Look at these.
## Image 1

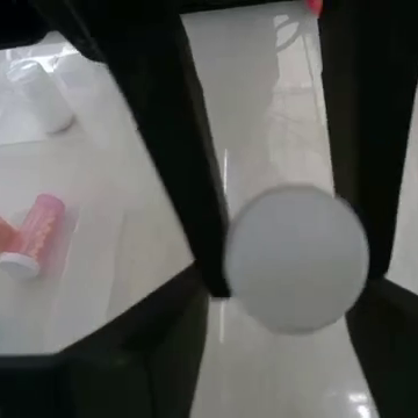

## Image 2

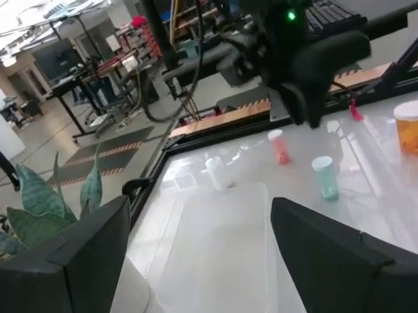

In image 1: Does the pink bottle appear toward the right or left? left
